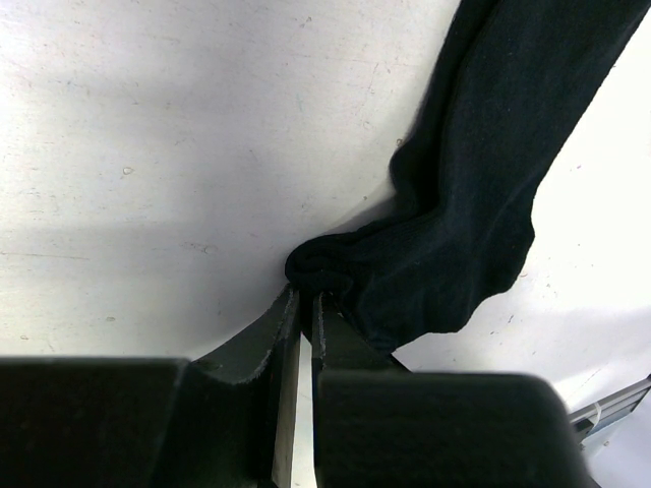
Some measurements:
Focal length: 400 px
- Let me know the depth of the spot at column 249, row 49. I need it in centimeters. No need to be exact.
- 10 centimeters
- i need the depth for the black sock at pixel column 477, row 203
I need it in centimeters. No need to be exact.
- 17 centimeters
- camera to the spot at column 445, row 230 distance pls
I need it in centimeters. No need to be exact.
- 16 centimeters
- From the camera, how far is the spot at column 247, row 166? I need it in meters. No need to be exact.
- 0.12 meters
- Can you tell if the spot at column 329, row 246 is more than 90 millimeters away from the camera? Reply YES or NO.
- YES
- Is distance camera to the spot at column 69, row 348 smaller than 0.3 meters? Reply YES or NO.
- YES
